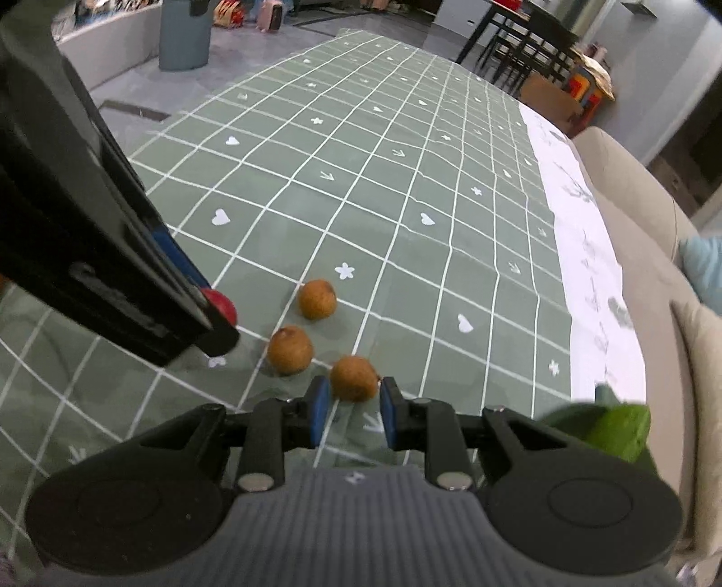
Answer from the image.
Exceeds 1.2 cm in width: the small brown fruit near column 289, row 351? Write 1 for yes and 0 for no.

1

Depth reading at the cucumber near column 620, row 433 in cm? A rough figure will do. Just the number.

12

The small brown fruit near column 289, row 351 is how far from the camera in cm? A rough figure will do. Just the number.

17

